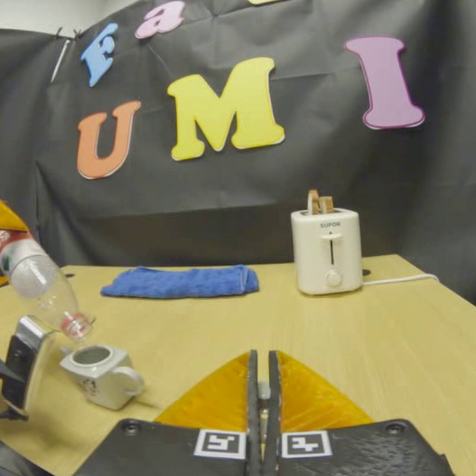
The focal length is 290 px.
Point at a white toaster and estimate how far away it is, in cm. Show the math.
Location: (327, 249)
Opposite edges: (294, 253), (360, 248)
Size in pixels = √((360 − 294)² + (253 − 248)²) = 66 px
True size ≈ 11.7 cm
Depth = focal length × true size ÷ size in pixels = 290 × 11.7 ÷ 66 = 51.4 cm
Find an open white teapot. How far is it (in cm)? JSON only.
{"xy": [101, 374], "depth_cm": 17.8}
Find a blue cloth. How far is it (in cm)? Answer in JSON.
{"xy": [182, 282], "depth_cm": 59.1}
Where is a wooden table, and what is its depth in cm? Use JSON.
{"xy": [408, 347], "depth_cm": 27.4}
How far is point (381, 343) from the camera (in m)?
0.296
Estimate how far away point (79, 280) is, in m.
0.678
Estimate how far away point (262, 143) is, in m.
0.718
